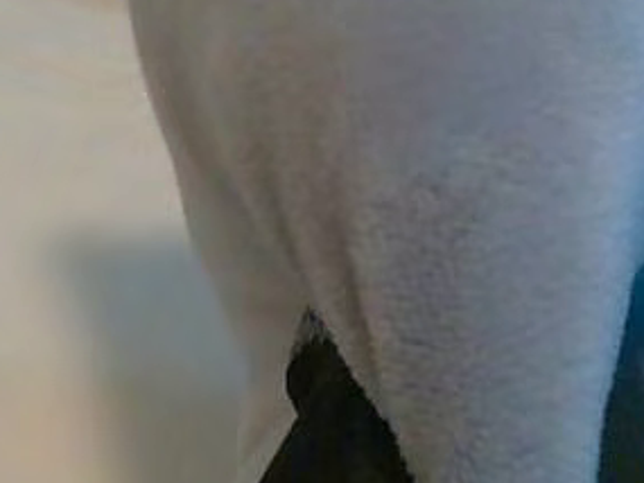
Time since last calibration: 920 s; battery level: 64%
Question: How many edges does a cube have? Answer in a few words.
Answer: Twelve edges

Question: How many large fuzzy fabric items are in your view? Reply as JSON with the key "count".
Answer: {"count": 1}

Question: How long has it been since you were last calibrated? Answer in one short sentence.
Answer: It has been 920 s since the last calibration.

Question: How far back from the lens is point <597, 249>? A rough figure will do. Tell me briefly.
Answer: Close to 6 cm.

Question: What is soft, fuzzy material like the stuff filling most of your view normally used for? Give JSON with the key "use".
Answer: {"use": "providing softness, comfort and warmth"}

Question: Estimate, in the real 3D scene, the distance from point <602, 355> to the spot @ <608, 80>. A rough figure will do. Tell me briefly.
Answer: ~2 cm

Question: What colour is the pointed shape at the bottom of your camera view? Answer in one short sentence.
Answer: The pointed shape is black.

